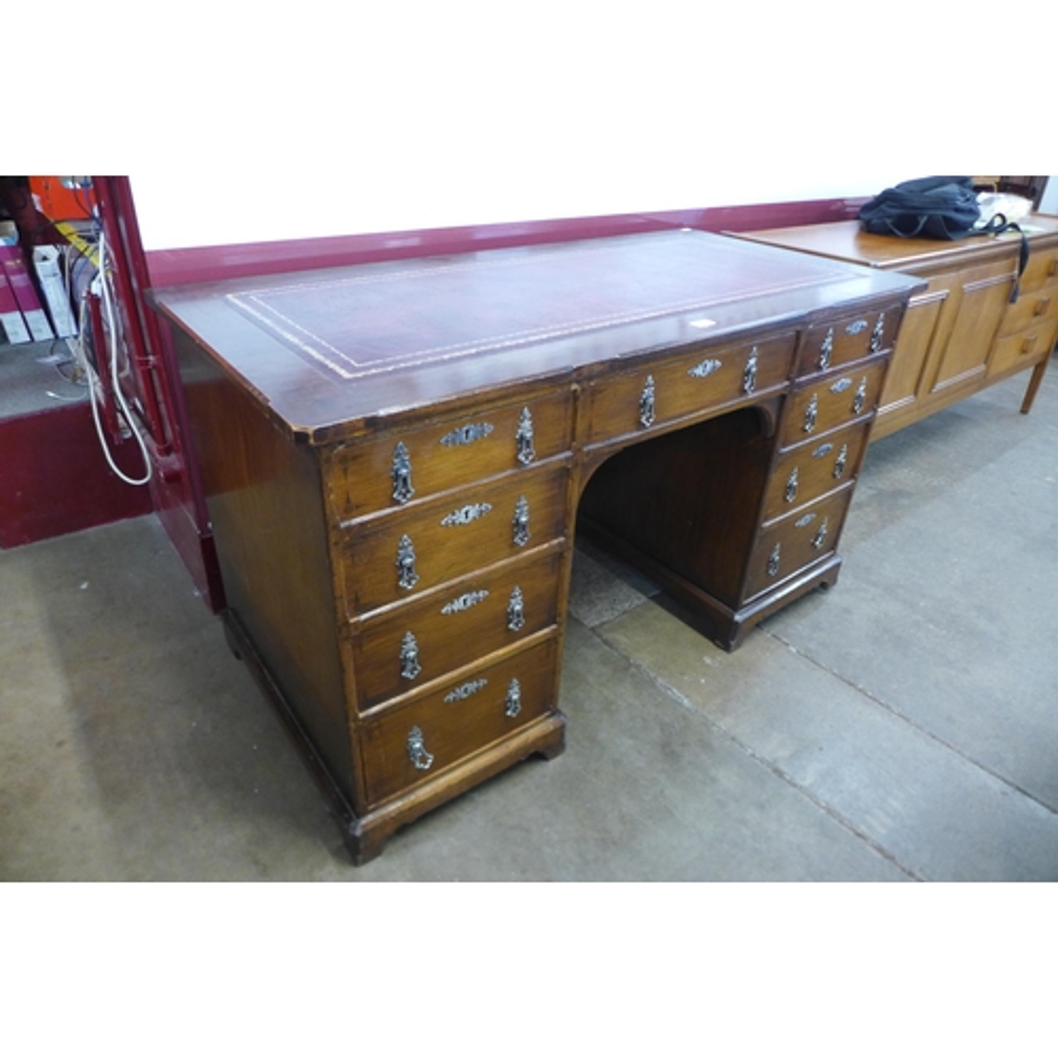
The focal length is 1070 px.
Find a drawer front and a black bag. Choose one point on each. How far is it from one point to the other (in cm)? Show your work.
Drawer front: pixel (447, 455), depth ≈ 160.1 cm
Black bag: pixel (936, 214), depth ≈ 276.7 cm
Offset in the image plane ≈ 136.8 cm
Depth offset = 276.7 - 160.1 = 116.6 cm
Straight-line distance = √(offset in the image plane² + depth offset²) = √(136.8² + 116.6²) = 179.7 cm
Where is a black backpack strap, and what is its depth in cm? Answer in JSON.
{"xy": [1023, 252], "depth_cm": 301.8}
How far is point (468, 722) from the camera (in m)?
1.896
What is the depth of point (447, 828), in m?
1.931
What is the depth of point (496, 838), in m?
1.915
